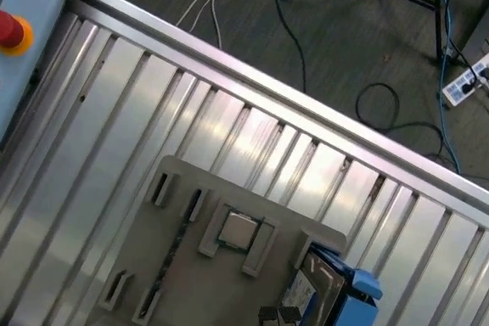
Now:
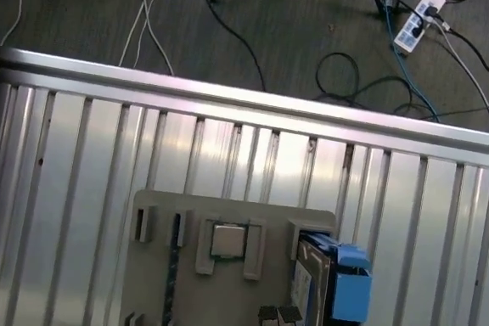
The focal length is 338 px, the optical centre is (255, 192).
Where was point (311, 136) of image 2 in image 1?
[347, 156]
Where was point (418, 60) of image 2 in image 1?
[459, 116]
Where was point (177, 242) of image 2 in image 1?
[189, 216]
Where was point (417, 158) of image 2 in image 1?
[442, 209]
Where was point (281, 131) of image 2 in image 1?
[321, 142]
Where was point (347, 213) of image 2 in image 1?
[359, 240]
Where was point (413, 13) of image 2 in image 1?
[469, 69]
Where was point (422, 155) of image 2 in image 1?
[447, 208]
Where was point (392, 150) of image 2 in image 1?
[420, 194]
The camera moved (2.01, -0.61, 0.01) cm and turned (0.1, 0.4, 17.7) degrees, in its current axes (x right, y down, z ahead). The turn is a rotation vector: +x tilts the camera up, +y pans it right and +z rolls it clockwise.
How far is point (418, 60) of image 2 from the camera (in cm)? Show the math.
Match in image 1: (459, 116)
Lens distortion: small
Corrected for the turn = (459, 116) rotated by (-0.1, -0.4, -17.7) degrees = (423, 59)
Shift in x = 423 - 418 = 5 px, too small to triangulate
Depth by eye ≈ 120.7 cm
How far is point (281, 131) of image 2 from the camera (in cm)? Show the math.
Match in image 1: (321, 142)
Lens distortion: small
Corrected for the turn = (321, 142) rotated by (-0.1, -0.4, -17.7) degrees = (300, 125)
Shift in x = 300 - 281 = 19 px
Pixels from centre = 300 - 255 = 45 px
Depth = (focal length × move right - pixels from centre × move ahead) / shift = (338 × 2.01 - 45 × 0.01) / 19 = (679.38 - 0.45) / 19 = 678.93 / 19 = 35.7 cm
